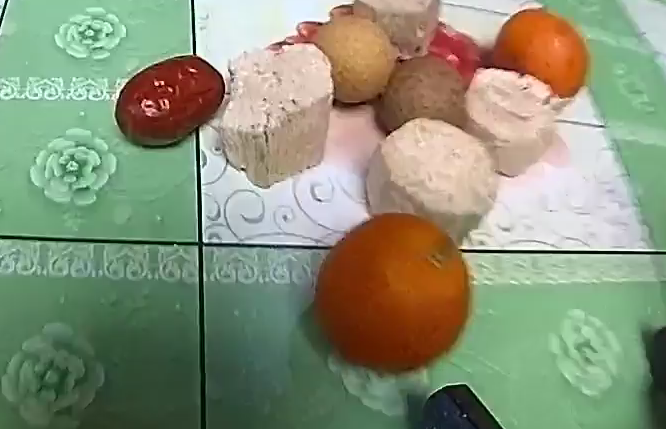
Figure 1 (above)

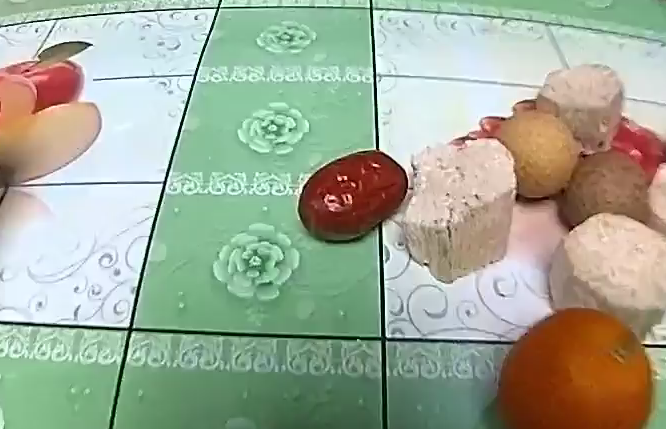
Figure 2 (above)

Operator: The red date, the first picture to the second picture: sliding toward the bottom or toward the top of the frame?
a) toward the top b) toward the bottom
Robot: b
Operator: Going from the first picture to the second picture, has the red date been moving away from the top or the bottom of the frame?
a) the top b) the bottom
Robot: a
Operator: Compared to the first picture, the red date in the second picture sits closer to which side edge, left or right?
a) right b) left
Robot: a
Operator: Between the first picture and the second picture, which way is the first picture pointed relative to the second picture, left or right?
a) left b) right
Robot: b
